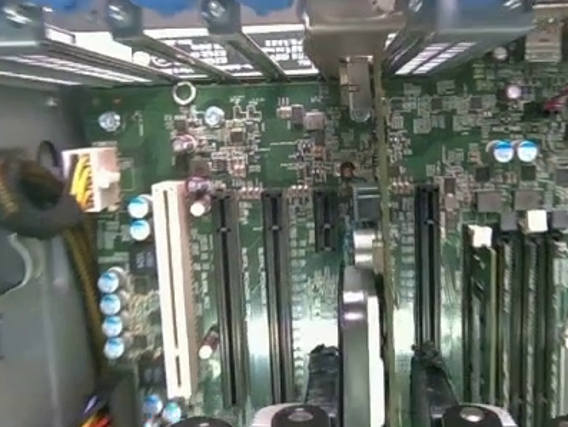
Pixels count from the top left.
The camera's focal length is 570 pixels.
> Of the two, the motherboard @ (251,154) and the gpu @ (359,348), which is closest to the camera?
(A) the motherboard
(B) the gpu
(B) the gpu
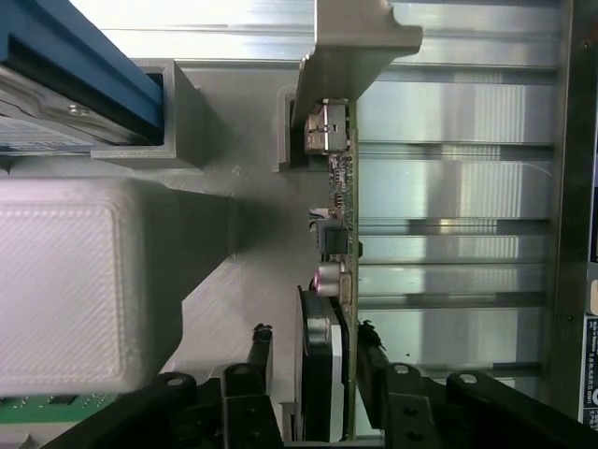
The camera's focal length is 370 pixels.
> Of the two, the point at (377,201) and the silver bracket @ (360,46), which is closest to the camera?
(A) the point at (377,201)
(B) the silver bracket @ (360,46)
(B) the silver bracket @ (360,46)
